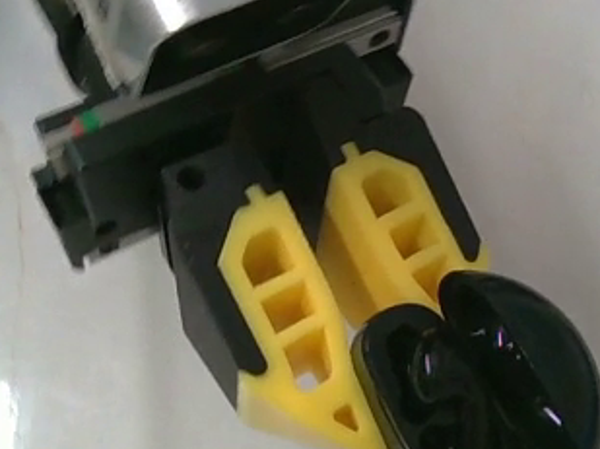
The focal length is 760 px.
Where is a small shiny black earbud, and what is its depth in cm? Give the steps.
Pixel: (486, 391)
Endpoints: (383, 429), (590, 353)
Size in pixels = sqrt((590 - 383)^2 + (429 - 353)^2) = 221 px
Real size ≈ 4.3 cm
Distance = focal length * real size / size in pixels = 760 * 4.3 / 221 = 14.8 cm
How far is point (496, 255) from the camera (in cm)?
34.1
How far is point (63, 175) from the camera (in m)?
0.169
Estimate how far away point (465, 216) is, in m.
0.175
